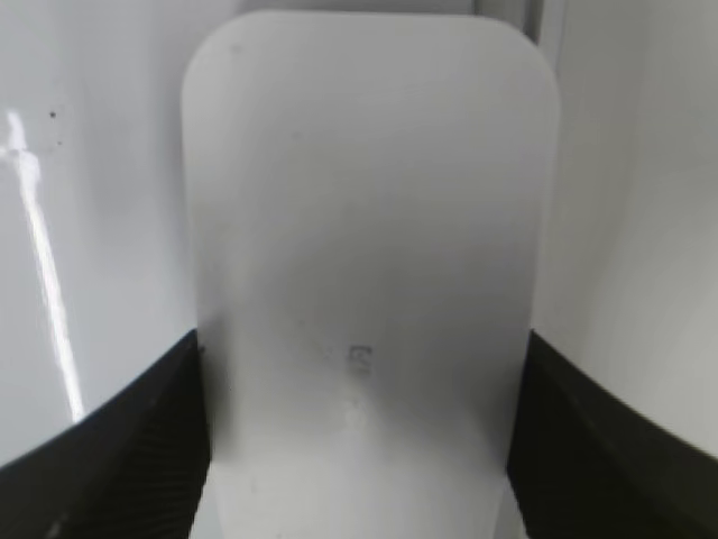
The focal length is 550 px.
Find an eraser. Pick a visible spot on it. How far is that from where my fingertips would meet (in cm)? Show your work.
Where the fingertips would meet: pixel (356, 364), depth ≈ 12.1 cm
Eraser: pixel (370, 215), depth ≈ 9.1 cm
Ahead = object depth - fingertip depth = 9.1 - 12.1 = -3.0 cm
Right of the fingertips ≈ 0.3 cm
Down from the fingertips ≈ -3.1 cm
Distance = sqrt(ahead^2 + right^2 + down^2) = sqrt((-3.0)^2 + 0.3^2 + (-3.1)^2) = 4.3 cm
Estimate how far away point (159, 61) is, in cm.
12.7
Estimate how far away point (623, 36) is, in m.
0.13
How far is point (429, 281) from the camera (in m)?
0.10
